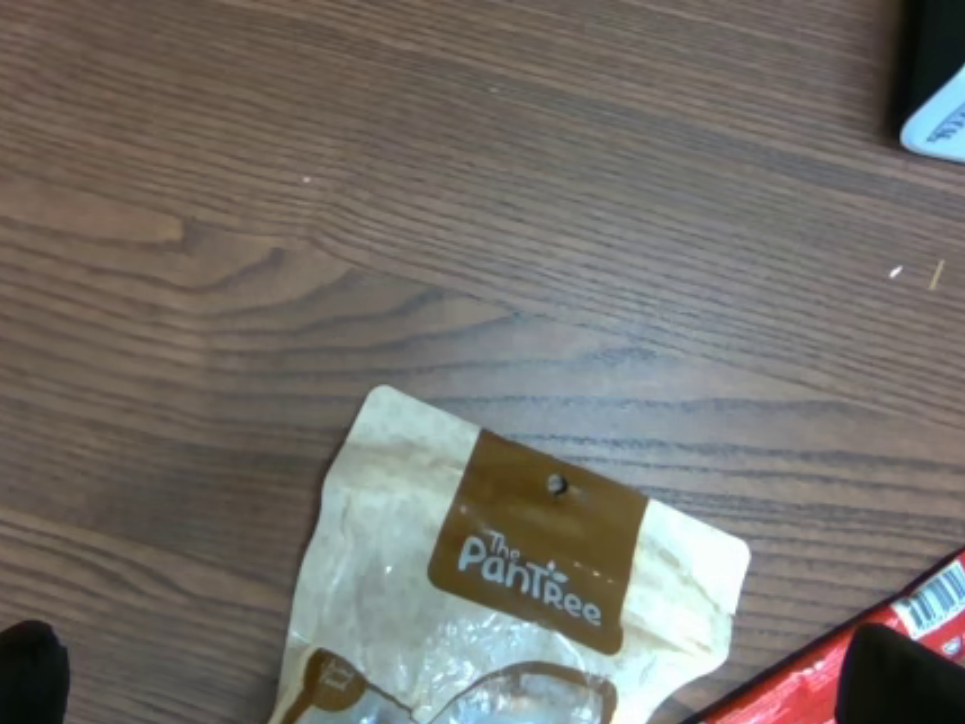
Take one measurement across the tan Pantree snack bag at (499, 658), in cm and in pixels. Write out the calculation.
True size ≈ 13.5 cm
Edges: (296, 595), (655, 707)
Size in pixels = √((655 - 296)² + (707 - 595)²) = 376 px
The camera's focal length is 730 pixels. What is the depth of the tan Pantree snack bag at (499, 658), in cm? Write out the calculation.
Depth = focal length · true size / size in pixels = 730 · 13.5 / 376 = 26.2 cm
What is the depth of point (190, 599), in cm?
27.3
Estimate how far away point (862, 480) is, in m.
0.28
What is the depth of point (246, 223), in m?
0.28
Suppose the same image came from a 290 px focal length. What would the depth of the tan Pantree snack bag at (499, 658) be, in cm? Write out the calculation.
Depth = focal length · true size / size in pixels = 290 · 13.5 / 376 = 10.4 cm
